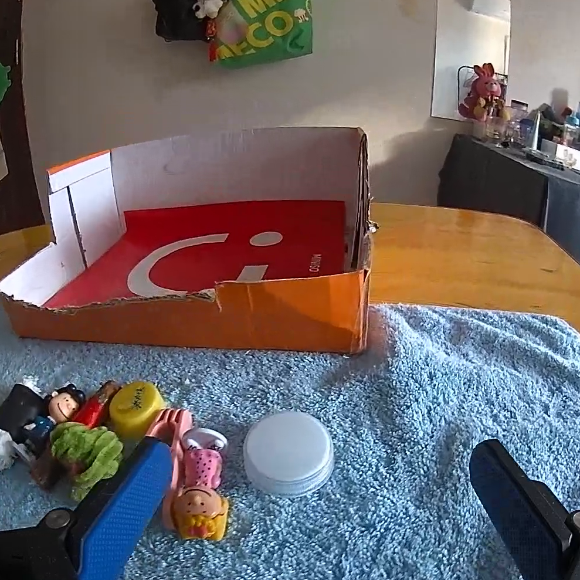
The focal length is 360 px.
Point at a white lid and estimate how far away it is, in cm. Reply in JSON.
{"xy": [288, 451], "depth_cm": 14.7}
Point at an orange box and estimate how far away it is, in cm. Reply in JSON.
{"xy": [205, 316], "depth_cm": 18.8}
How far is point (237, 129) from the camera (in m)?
0.313
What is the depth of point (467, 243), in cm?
36.7
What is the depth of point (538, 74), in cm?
103.9
